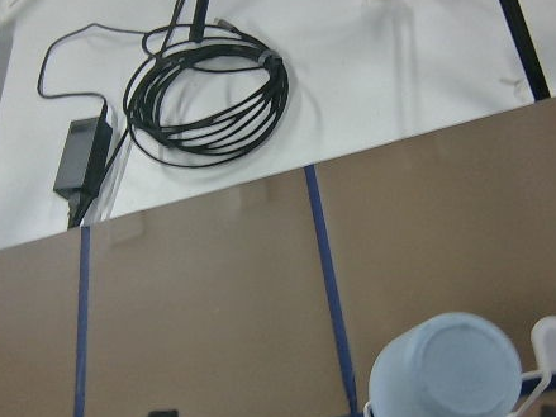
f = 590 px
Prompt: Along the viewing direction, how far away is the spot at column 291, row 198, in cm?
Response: 54.5 centimetres

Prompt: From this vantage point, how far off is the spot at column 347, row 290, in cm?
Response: 48.6 centimetres

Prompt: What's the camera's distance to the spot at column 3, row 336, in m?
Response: 0.579 metres

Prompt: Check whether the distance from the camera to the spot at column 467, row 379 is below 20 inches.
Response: yes

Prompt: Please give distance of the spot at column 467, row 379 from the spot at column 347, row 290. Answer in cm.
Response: 21.3 centimetres

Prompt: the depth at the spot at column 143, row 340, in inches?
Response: 20.8 inches

